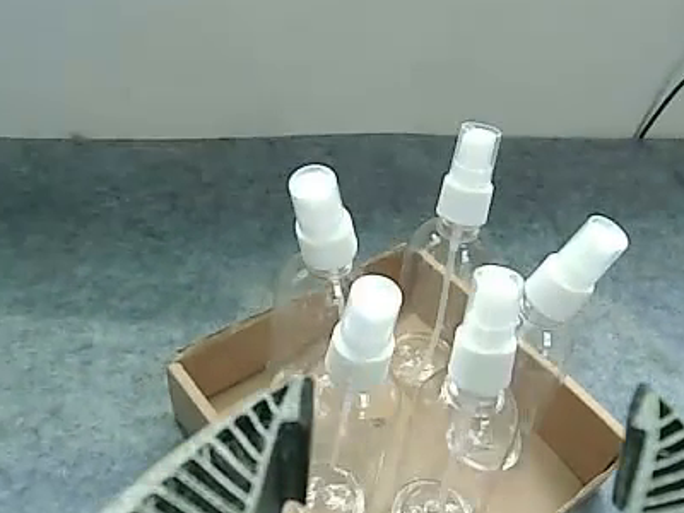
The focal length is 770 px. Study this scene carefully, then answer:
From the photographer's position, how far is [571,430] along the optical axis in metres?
0.370

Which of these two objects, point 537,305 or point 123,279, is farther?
point 123,279

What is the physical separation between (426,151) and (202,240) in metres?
0.182

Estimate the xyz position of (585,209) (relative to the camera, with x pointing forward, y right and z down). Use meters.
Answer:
(0.528, 0.170, -0.033)

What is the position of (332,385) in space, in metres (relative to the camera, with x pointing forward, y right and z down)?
(0.278, -0.003, 0.047)

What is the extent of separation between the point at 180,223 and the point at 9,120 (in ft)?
0.439

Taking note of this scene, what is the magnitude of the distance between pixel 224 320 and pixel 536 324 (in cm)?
18.0

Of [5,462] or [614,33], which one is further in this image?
[614,33]

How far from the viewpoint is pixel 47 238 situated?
0.447 m

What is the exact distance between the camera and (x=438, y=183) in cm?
52.6

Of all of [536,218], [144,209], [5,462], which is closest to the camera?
[5,462]

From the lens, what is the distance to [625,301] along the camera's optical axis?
0.468 metres

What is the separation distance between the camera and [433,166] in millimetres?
540

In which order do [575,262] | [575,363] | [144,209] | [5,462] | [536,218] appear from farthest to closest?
1. [536,218]
2. [144,209]
3. [575,363]
4. [5,462]
5. [575,262]

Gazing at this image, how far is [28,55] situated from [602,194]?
15.22 inches

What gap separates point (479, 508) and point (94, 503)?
171 millimetres

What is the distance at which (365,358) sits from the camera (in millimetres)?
262

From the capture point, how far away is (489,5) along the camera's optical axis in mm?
495

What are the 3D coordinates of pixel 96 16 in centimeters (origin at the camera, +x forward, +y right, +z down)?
(45.9, -14.3, -14.0)

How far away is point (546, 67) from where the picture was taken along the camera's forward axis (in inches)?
21.12

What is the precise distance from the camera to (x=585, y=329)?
0.447 m

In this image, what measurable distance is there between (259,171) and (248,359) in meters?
0.168

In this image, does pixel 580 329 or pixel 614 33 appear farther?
pixel 614 33
